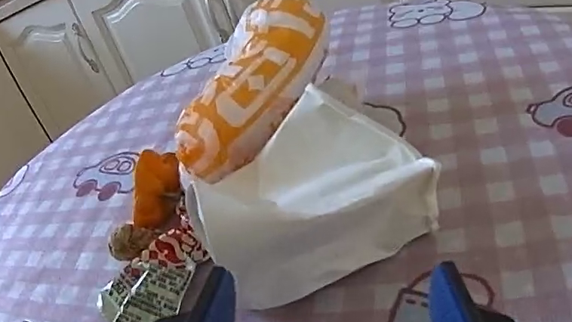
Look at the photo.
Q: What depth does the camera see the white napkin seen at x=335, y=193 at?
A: ~16.7 cm
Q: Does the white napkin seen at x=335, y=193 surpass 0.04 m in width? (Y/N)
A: Y
